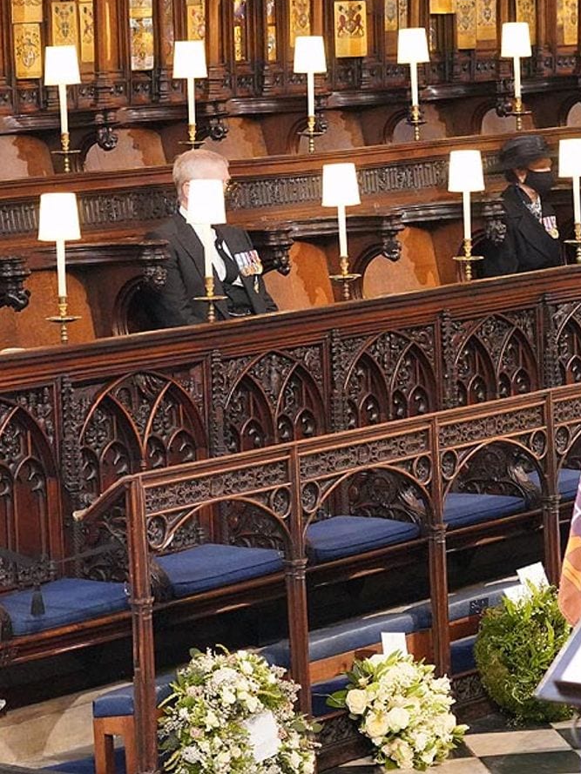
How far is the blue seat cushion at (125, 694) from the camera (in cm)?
918.2
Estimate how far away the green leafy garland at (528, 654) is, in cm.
1017.8
